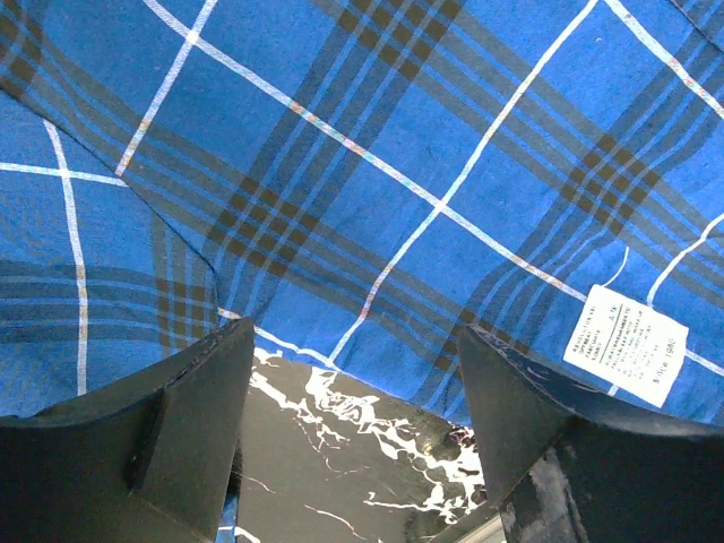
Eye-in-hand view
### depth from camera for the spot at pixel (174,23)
Maybe 16.2 centimeters.

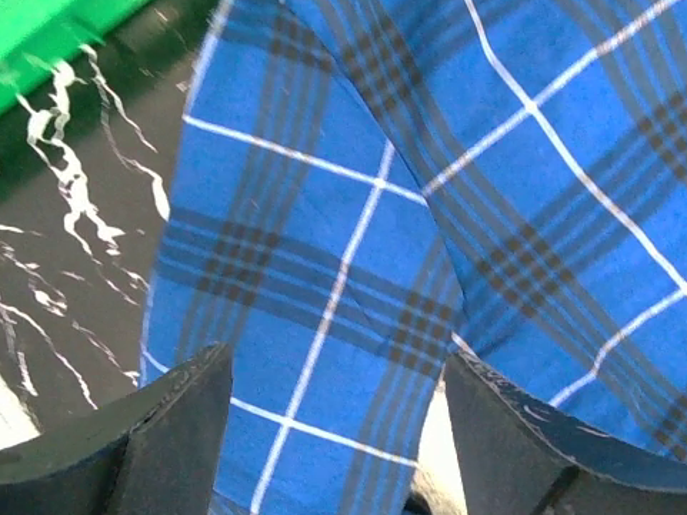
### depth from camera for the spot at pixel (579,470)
Maybe 6.9 centimeters.

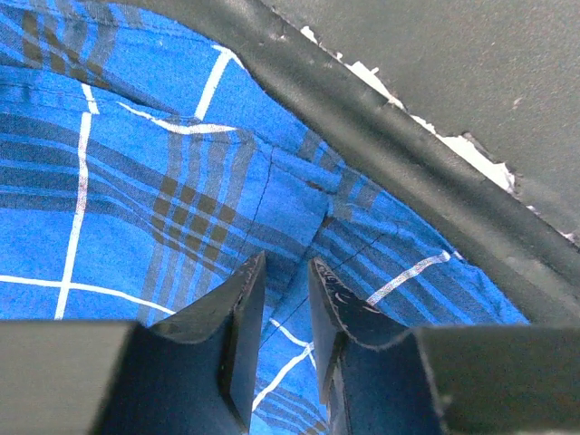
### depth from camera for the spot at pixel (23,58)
Maybe 12.8 centimeters.

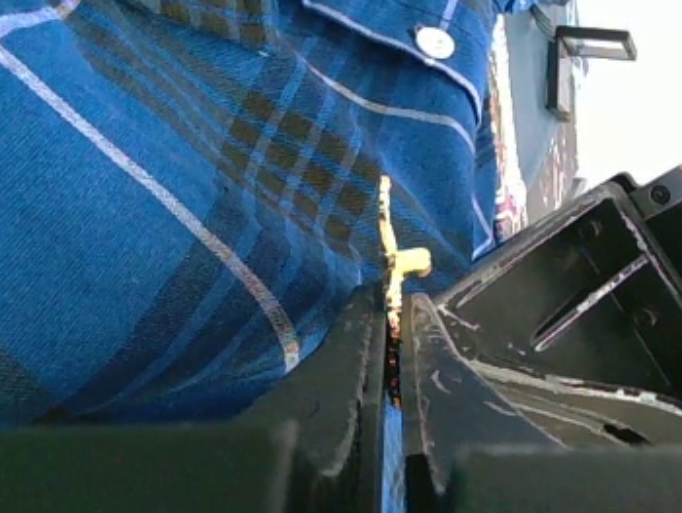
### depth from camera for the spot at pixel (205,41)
Maybe 19.1 centimeters.

